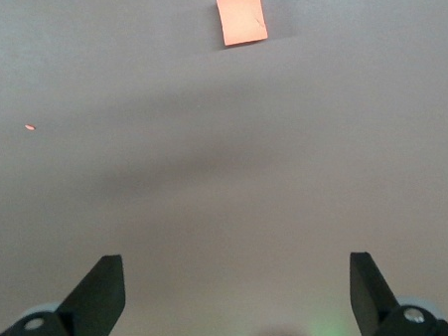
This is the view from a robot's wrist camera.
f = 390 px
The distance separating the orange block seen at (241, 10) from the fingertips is 16 in.
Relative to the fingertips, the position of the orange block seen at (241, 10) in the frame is higher.
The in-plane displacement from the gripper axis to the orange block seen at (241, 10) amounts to 1 in to the left and 6 in up.
